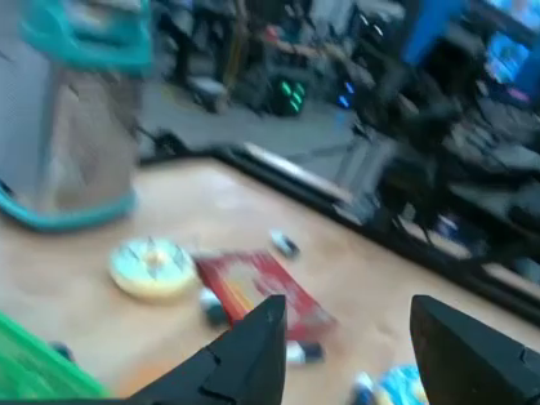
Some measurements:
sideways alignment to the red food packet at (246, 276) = Left: 8.6 centimeters.
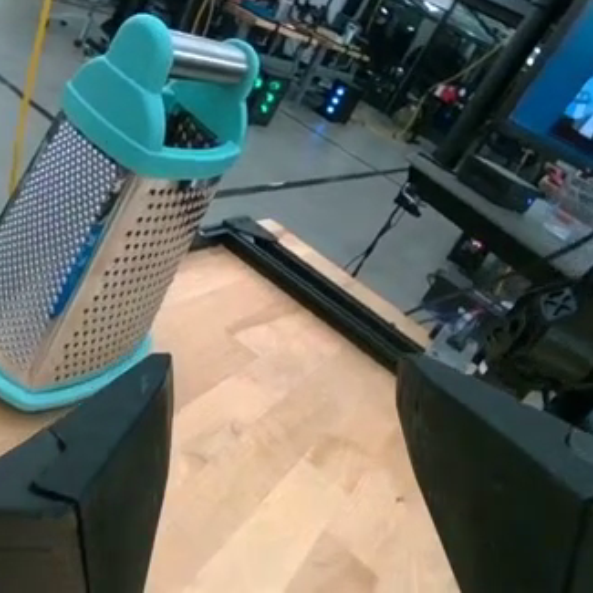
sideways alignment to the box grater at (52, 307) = Left: 11.8 centimeters.
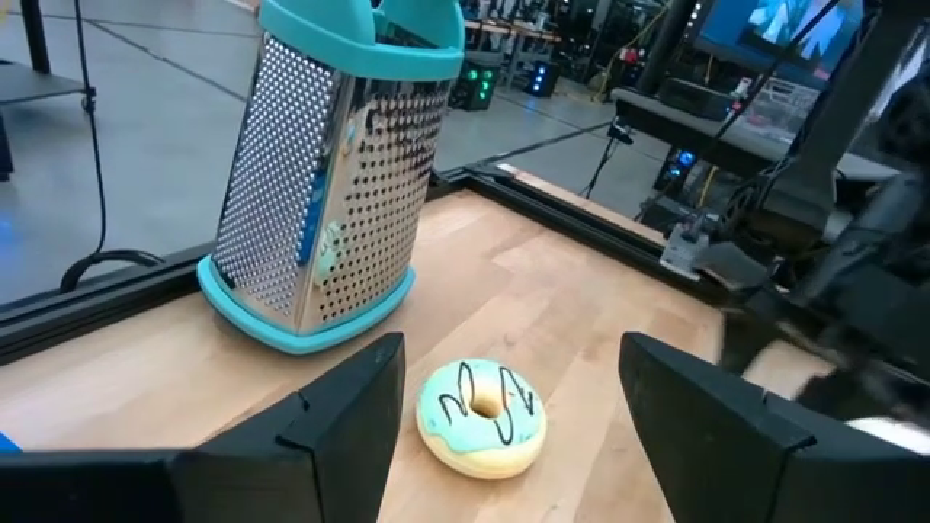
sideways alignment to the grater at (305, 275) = Left: 10.9 centimeters.
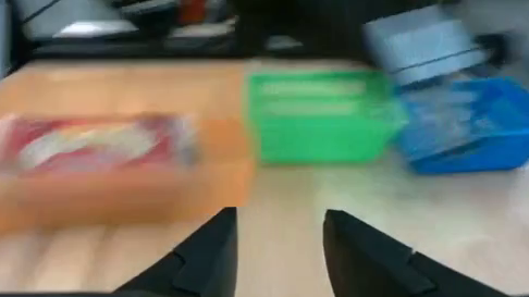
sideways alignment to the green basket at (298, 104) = Right: 5.4 centimeters.
